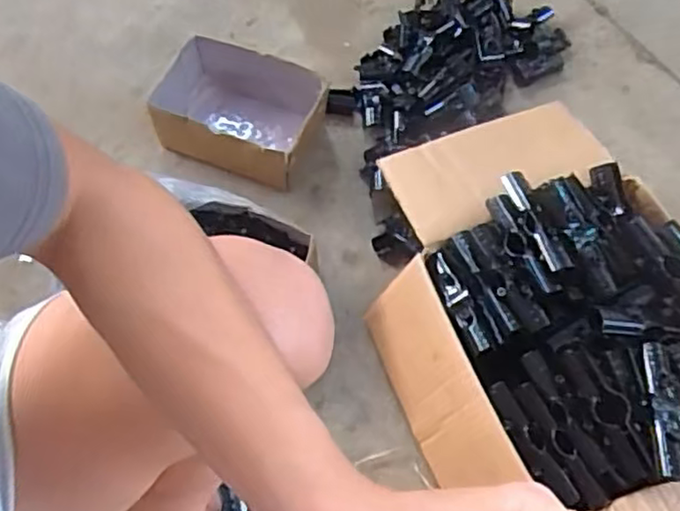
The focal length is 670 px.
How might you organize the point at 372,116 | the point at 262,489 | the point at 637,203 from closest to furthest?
1. the point at 262,489
2. the point at 637,203
3. the point at 372,116

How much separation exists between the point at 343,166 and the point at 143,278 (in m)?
0.65

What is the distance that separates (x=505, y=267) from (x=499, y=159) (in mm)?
158

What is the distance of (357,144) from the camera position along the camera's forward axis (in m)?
0.97

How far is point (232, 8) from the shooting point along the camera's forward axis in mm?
1078

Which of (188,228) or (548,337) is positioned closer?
(188,228)

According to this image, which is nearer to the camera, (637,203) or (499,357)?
(499,357)

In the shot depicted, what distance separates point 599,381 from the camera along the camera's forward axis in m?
0.66

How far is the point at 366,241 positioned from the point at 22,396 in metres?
0.53

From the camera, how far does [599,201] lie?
0.77 meters

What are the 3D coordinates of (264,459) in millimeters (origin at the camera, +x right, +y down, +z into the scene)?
(-32, 86, 280)

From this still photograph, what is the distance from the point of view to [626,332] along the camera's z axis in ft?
2.21

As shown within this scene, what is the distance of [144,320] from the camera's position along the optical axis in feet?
1.08

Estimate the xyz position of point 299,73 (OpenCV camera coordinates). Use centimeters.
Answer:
(-5.7, -25.3, 92.9)

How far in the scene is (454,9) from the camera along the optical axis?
41.33 inches

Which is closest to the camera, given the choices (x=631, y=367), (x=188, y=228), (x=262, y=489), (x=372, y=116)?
(x=262, y=489)

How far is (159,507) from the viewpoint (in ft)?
1.98

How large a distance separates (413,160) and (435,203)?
0.235ft

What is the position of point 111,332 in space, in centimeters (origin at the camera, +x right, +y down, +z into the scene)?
(-12.0, 4.0, 35.0)

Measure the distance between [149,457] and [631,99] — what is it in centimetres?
88.7

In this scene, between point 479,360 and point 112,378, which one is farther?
point 479,360

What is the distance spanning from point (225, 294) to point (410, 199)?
494mm

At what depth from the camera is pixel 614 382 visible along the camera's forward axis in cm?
65.6
